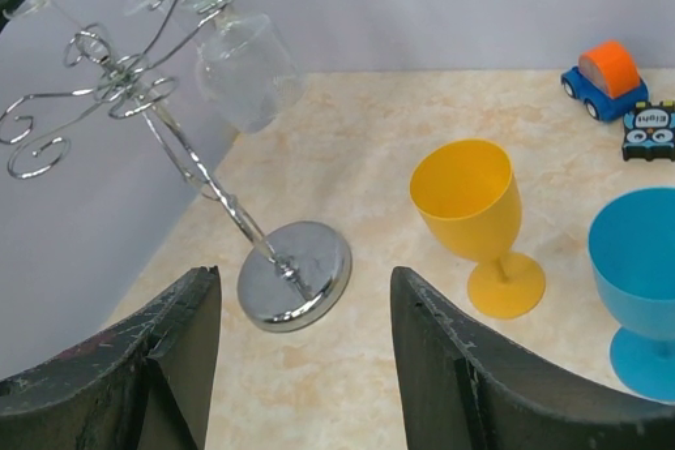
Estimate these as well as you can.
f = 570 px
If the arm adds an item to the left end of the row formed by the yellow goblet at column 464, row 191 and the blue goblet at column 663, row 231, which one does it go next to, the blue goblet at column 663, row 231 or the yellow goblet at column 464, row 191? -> The yellow goblet
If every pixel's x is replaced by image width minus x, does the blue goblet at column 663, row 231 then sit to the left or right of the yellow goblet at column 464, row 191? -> Left
